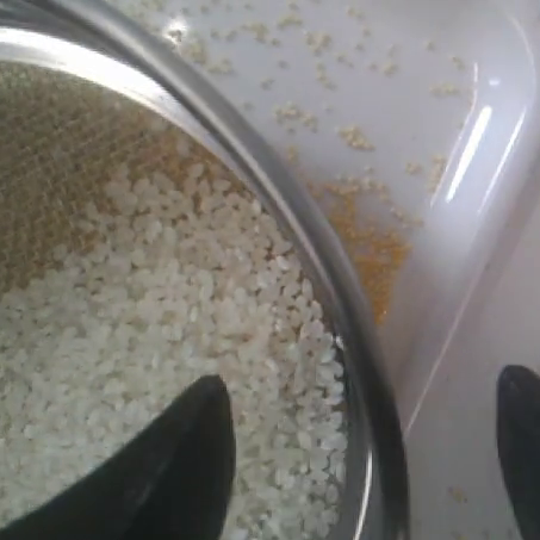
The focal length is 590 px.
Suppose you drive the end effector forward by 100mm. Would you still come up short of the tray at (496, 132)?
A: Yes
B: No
B: No
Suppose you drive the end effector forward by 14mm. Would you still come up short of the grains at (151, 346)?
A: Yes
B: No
A: Yes
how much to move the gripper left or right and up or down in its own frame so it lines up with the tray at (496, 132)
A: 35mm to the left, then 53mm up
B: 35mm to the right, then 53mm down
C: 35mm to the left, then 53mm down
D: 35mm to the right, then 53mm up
D: 35mm to the right, then 53mm up
